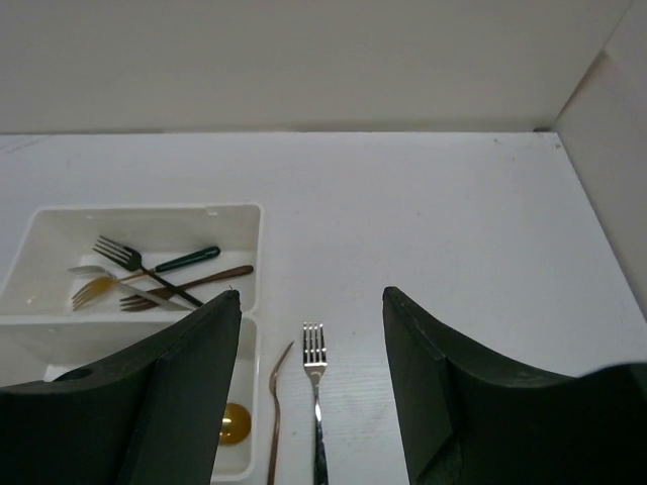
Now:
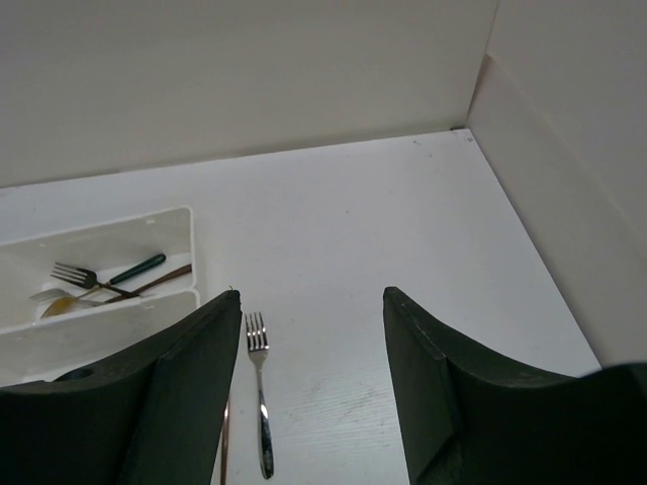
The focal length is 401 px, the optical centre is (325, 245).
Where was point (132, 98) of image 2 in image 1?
[194, 58]
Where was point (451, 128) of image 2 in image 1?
[536, 129]
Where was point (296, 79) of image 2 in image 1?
[380, 56]
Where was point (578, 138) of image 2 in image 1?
out of view
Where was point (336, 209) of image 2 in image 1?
[405, 210]
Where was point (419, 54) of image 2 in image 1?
[525, 42]
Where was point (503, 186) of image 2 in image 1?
[594, 205]
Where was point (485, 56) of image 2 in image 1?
[601, 53]
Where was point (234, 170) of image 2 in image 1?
[293, 150]
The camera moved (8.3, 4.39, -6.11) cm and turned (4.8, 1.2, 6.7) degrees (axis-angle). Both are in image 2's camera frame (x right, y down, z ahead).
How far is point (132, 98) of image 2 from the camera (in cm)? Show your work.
Match in image 1: (194, 58)
Lens distortion: small
Without the rotation = (194, 58) rotated by (-4.8, -1.2, -6.7) degrees = (171, 113)
Disparity in x = 171 - 132 = 39 px
Pixels from centre = 171 - 325 = -154 px
Depth = (focal length * move right - pixels from centre * move ahead) / disparity = (401 * 8.3 - (-154) * (-6.11)) / 39 = (3328.3 - 940.94) / 39 = 2387.36 / 39 = 61.2 cm
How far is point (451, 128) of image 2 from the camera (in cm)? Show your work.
Match in image 1: (536, 129)
Lens distortion: small
Without the rotation = (536, 129) rotated by (-4.8, -1.2, -6.7) degrees = (508, 143)
Disparity in x = 508 - 451 = 57 px
Pixels from centre = 508 - 325 = 183 px
Depth = (focal length * move right - pixels from centre * move ahead) / disparity = (401 * 8.3 - 183 * (-6.11)) / 57 = (3328.3 - (-1118.13)) / 57 = 4446.43 / 57 = 78.0 cm
